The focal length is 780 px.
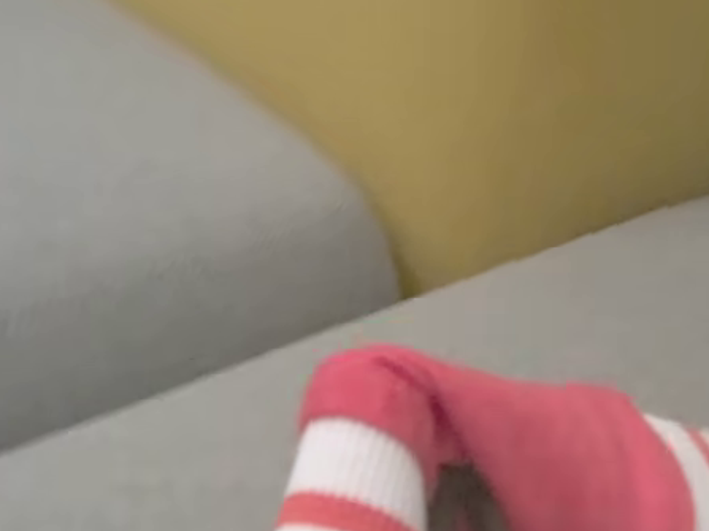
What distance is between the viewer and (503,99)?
1.638 feet

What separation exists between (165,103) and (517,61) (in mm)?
239

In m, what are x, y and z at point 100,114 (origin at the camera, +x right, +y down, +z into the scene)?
(-0.160, -0.093, 0.527)

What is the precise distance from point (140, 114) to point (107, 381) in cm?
20.1

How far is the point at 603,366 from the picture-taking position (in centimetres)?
30.7

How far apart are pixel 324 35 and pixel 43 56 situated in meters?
0.20

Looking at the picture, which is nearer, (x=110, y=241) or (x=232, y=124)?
(x=110, y=241)

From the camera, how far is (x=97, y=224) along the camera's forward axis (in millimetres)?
437

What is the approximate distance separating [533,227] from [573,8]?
14.4cm

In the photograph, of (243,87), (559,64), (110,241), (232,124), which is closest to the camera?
(110,241)

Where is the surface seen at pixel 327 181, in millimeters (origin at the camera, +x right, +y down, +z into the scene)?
(-17, -55, 542)

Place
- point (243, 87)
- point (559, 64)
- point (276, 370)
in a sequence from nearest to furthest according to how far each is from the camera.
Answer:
point (276, 370) < point (559, 64) < point (243, 87)

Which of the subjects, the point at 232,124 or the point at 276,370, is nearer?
the point at 276,370

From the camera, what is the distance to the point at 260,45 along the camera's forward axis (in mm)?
663

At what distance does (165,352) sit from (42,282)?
72 millimetres

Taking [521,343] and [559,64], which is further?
[559,64]

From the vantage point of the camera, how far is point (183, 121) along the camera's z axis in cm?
54.7

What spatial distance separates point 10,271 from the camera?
40.1 cm

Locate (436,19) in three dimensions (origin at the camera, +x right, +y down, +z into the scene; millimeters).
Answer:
(52, -149, 504)

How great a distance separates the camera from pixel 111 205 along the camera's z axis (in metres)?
0.45

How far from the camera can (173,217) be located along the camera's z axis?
45.5 centimetres

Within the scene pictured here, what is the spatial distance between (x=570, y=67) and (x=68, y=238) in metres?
0.31

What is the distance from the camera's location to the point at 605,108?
1.708ft
